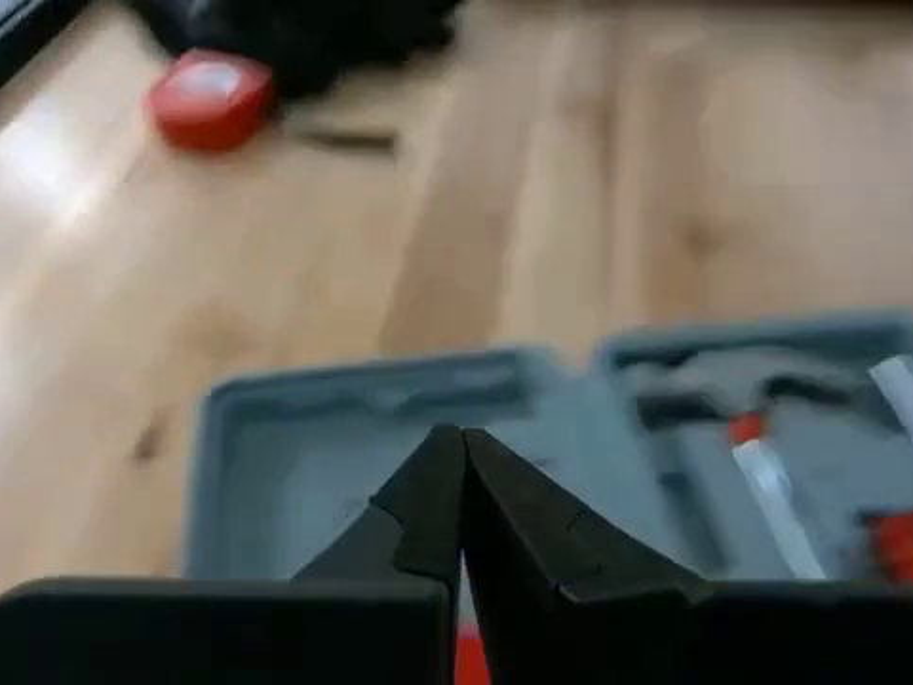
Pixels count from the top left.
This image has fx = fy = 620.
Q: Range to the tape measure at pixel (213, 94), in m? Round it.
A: 0.32 m.
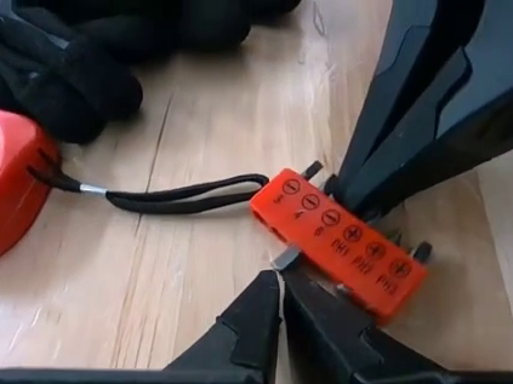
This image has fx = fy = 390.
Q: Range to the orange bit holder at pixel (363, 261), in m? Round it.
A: 0.10 m.
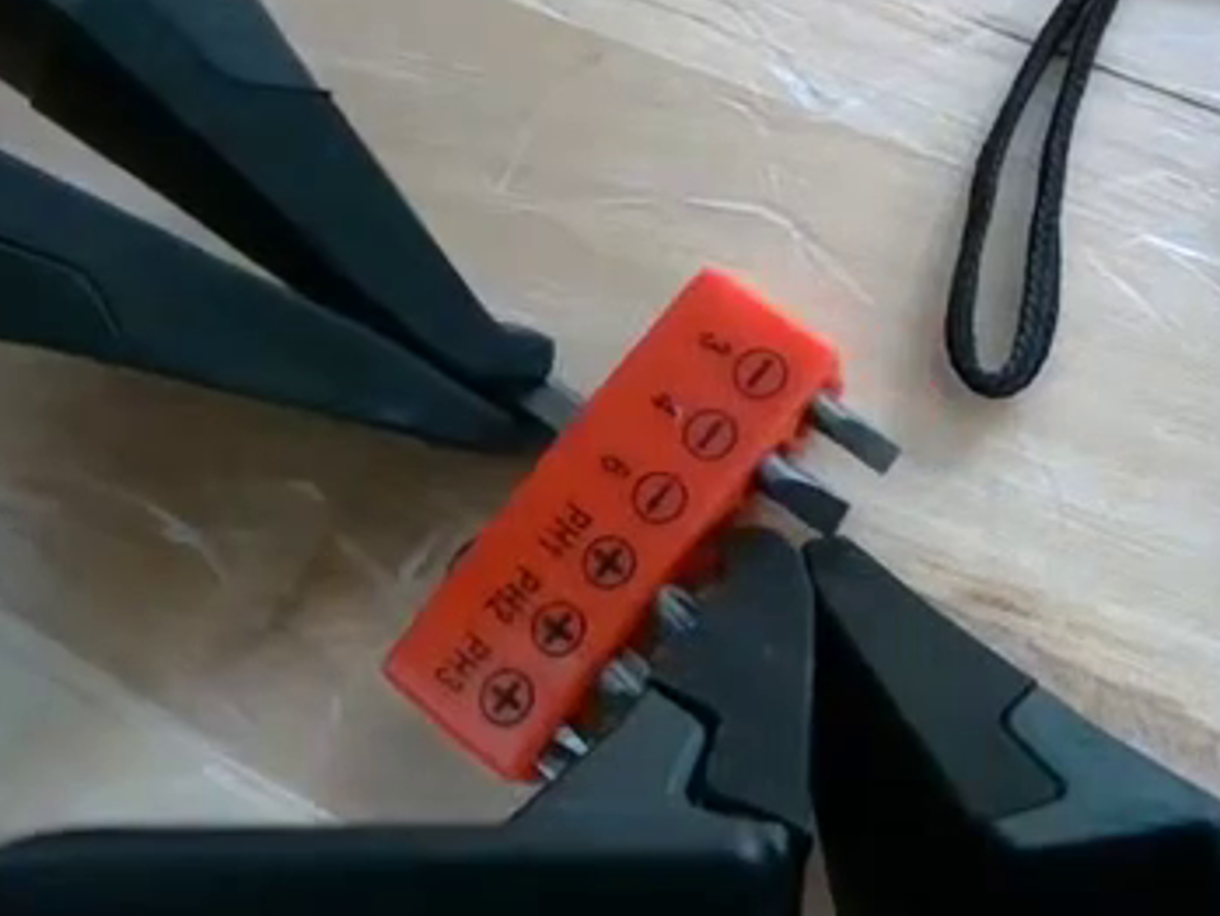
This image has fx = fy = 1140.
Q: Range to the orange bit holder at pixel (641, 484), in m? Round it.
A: 0.11 m.
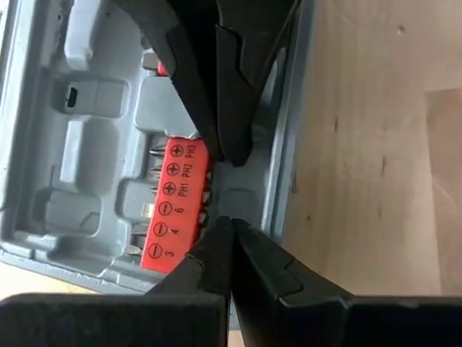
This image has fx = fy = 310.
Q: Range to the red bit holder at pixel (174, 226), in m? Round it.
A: 0.10 m.
